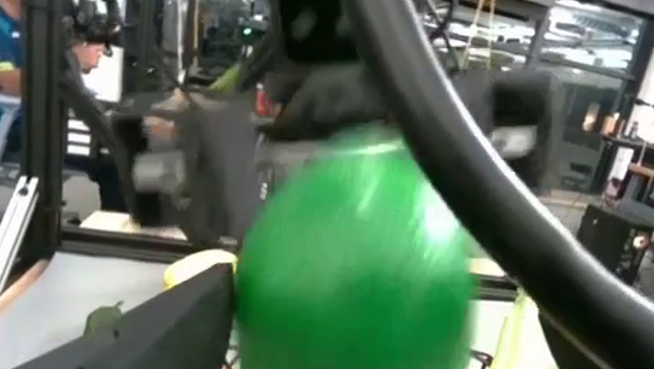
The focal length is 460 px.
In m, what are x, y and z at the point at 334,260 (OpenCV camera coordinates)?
(0.002, 0.015, 0.094)

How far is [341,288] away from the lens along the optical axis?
9.1 cm

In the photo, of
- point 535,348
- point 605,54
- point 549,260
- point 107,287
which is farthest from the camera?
point 605,54

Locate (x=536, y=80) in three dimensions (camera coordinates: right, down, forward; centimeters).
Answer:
(8.7, -4.3, 18.8)

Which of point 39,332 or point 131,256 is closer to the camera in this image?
point 39,332

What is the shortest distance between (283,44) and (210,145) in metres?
0.059

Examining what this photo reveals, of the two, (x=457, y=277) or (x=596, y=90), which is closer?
(x=457, y=277)

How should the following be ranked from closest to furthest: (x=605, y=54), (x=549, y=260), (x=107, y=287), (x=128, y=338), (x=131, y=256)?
1. (x=549, y=260)
2. (x=128, y=338)
3. (x=107, y=287)
4. (x=131, y=256)
5. (x=605, y=54)

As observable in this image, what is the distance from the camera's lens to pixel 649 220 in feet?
10.197

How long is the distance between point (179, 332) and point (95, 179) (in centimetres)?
187.0

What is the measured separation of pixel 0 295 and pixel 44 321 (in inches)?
2.83

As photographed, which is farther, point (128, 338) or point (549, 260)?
point (128, 338)

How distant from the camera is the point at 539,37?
484.2 cm

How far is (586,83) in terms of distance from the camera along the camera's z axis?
16.026 feet

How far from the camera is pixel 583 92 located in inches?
193.45

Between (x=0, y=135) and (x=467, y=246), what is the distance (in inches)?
89.47

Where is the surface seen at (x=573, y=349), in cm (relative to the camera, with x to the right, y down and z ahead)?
(4.9, 3.3, 8.7)

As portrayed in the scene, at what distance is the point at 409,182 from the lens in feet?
0.331

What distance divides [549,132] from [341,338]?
0.145 m

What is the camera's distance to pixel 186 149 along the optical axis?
0.184 metres

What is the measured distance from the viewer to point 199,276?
96 millimetres

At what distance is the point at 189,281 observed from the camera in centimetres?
9.4
